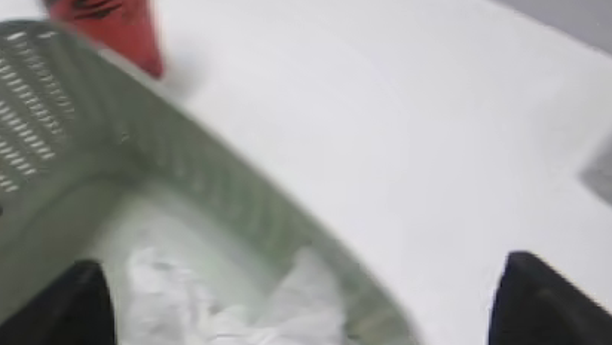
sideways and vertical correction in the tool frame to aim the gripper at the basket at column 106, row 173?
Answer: left: 10.0 cm / down: 8.6 cm
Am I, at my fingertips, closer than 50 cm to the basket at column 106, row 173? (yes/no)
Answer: yes
